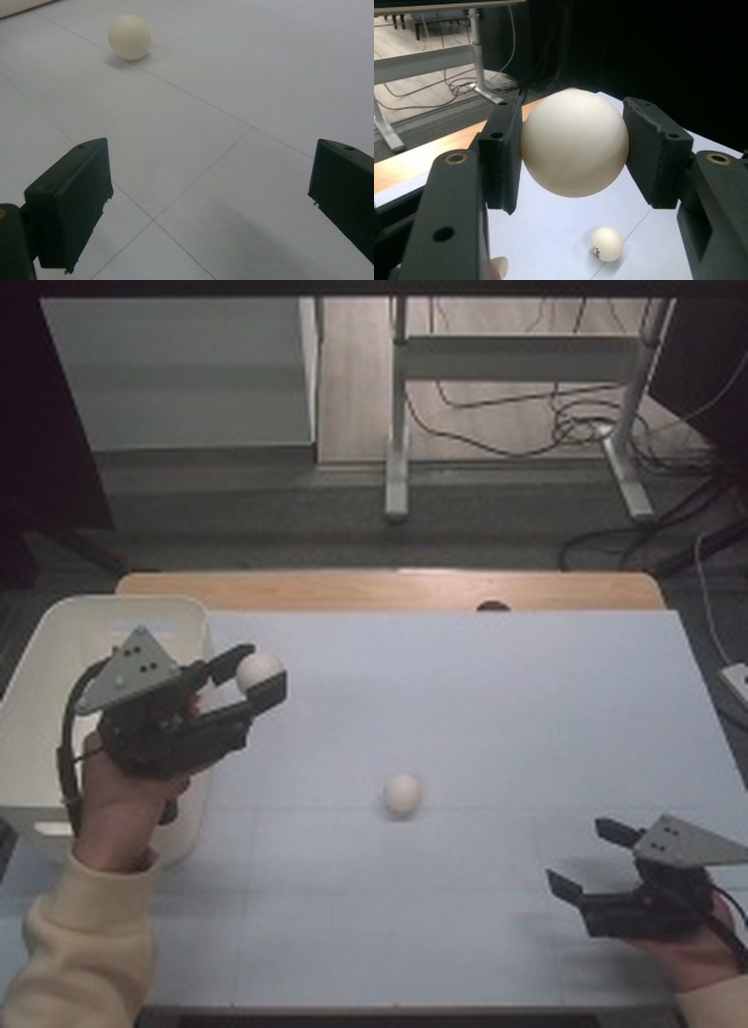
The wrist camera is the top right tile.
Question: Any idea how wide the loose ball at column 607, row 244 is?
Answer: 0.040 m wide.

Question: Compare the depth of the tabletop at column 554, row 232 and the loose ball at column 607, row 244; which is closer to the camera?
Answer: It's the loose ball.

